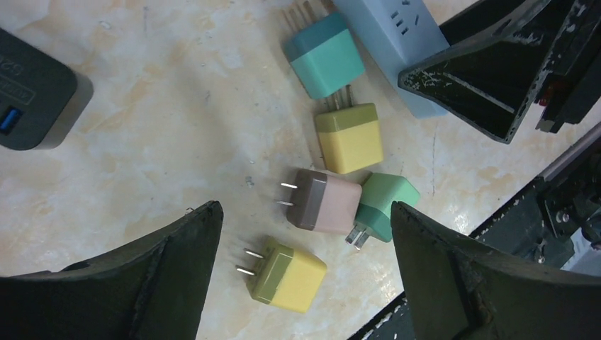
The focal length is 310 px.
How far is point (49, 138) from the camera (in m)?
0.155
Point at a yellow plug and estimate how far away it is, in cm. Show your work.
Location: (288, 270)
Endpoints: (255, 265), (317, 291)
Apparent size = sqrt((317 - 255)**2 + (291 - 265)**2) = 67 px
True size ~ 4.8 cm
Depth = focal length * true size / apparent size = 310 * 4.8 / 67 = 22.2 cm
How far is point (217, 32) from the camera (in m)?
0.202
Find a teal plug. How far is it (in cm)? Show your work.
Location: (322, 53)
Endpoints: (308, 27), (342, 87)
Apparent size = sqrt((342 - 308)**2 + (87 - 27)**2) = 69 px
True size ~ 4.5 cm
Depth = focal length * true size / apparent size = 310 * 4.5 / 69 = 20.2 cm
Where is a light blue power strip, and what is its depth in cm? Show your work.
Location: (393, 25)
Endpoints: (378, 64), (436, 24)
Apparent size = sqrt((436 - 378)**2 + (64 - 24)**2) = 70 px
True size ~ 4.8 cm
Depth = focal length * true size / apparent size = 310 * 4.8 / 70 = 21.3 cm
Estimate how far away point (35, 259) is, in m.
0.177
